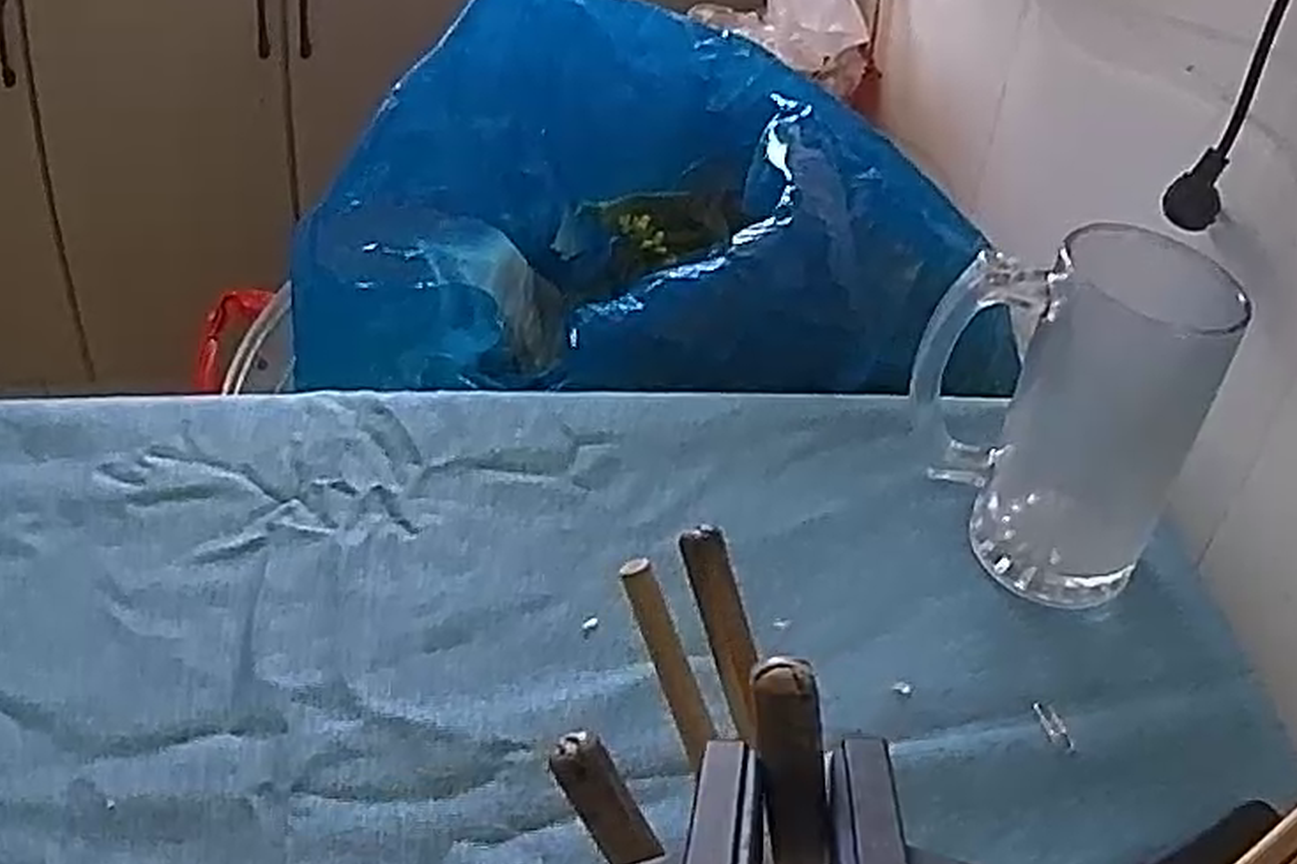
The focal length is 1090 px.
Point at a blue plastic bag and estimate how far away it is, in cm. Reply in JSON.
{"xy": [575, 142], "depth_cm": 70.5}
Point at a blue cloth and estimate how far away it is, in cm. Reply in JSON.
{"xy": [94, 748], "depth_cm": 32.3}
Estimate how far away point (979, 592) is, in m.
0.468
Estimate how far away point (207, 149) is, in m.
1.228
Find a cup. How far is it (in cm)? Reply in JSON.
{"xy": [1135, 325], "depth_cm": 38.1}
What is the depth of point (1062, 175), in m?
0.818
